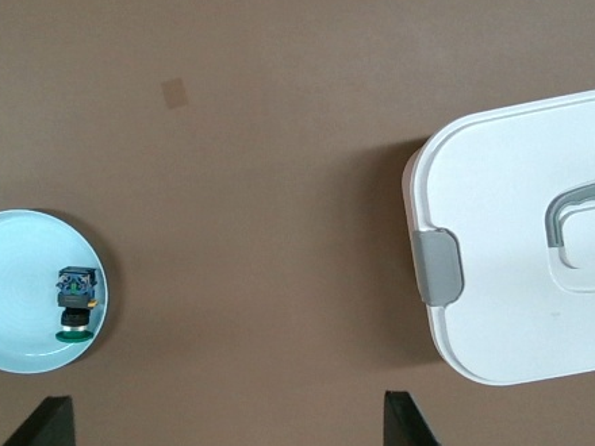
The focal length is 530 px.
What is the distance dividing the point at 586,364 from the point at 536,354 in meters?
0.045

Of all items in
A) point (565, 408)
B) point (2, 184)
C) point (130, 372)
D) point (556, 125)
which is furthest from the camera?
point (565, 408)

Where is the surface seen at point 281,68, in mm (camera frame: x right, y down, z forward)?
(-17, -167, 560)

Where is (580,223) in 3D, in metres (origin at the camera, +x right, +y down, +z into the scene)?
(0.237, 0.000, 0.453)

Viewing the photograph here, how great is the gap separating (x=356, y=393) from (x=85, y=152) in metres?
0.412

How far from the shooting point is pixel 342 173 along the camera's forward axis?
1.911 ft

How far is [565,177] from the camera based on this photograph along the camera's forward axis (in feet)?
1.459

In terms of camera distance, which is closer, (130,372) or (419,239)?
(419,239)

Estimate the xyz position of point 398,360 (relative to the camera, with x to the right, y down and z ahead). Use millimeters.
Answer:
(115, 158, 619)

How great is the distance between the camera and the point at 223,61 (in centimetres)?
55.4

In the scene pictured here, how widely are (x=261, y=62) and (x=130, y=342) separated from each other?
1.136 feet

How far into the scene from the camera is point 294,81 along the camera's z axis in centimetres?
56.4

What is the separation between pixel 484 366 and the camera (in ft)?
1.518

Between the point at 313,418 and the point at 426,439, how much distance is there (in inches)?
20.77

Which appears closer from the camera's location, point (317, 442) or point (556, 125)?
point (556, 125)

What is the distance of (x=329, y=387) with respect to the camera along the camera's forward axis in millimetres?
617

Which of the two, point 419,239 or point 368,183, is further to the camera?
point 368,183

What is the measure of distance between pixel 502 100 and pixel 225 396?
1.500 ft

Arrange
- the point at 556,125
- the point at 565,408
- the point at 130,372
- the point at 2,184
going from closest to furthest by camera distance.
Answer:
the point at 556,125
the point at 2,184
the point at 130,372
the point at 565,408

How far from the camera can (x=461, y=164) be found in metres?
0.436

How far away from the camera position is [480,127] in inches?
17.00

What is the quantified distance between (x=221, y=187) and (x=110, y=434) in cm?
31.8

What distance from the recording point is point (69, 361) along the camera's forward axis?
0.568 metres
